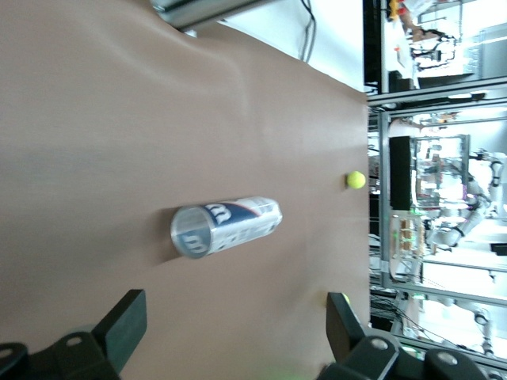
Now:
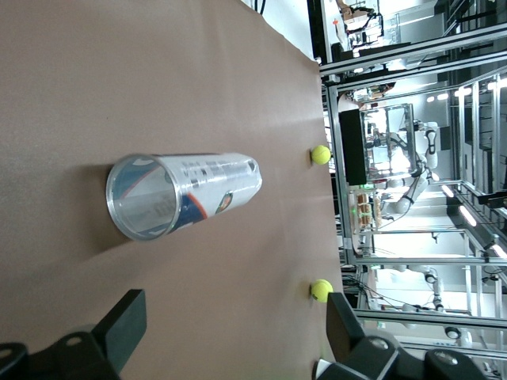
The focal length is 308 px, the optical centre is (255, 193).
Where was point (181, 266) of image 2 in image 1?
[213, 257]
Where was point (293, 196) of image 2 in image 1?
[320, 215]
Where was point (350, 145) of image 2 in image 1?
[396, 170]
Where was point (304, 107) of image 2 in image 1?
[345, 135]
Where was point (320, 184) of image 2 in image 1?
[353, 205]
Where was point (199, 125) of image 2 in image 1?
[239, 157]
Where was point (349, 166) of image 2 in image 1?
[394, 191]
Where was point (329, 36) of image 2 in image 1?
[386, 63]
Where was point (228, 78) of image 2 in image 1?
[268, 119]
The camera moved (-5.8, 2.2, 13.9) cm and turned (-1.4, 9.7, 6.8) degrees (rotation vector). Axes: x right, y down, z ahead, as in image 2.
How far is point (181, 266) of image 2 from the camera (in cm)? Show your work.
Same point in image 1: (213, 257)
Lens distortion: small
Without the rotation = (213, 257) rotated by (1.4, -9.7, -6.8) degrees = (166, 259)
Parallax in x = 166 - 181 = -15 px
Pixels from centre = 166 - 255 = -89 px
Depth = (focal length * move right - pixels from centre * move ahead) / parallax = (308 * (-5.8) - (-89) * 13.9) / (-15) = (-1786.4 - (-1237.1)) / (-15) = -549.3 / (-15) = 36.6 cm
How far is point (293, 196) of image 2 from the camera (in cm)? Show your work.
Same point in image 1: (320, 215)
Lens distortion: small
Without the rotation = (320, 215) rotated by (1.4, -9.7, -6.8) degrees = (269, 202)
Parallax in x = 269 - 293 = -24 px
Pixels from centre = 269 - 255 = 14 px
Depth = (focal length * move right - pixels from centre * move ahead) / parallax = (308 * (-5.8) - 14 * 13.9) / (-24) = (-1786.4 - 194.6) / (-24) = -1981 / (-24) = 82.5 cm
